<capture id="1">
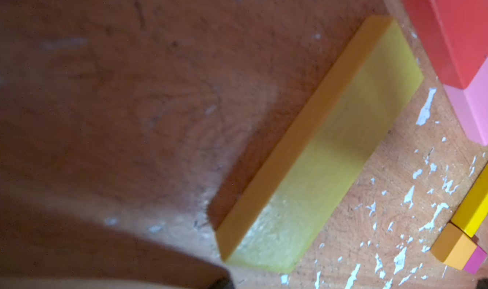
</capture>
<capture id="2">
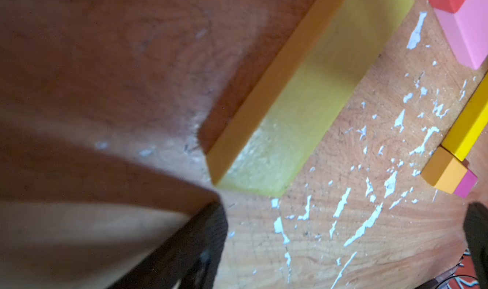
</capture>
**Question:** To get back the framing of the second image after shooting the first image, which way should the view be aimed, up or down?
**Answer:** Down

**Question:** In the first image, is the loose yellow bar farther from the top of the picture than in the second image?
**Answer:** Yes

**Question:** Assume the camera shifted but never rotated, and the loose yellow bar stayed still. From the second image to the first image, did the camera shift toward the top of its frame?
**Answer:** Yes

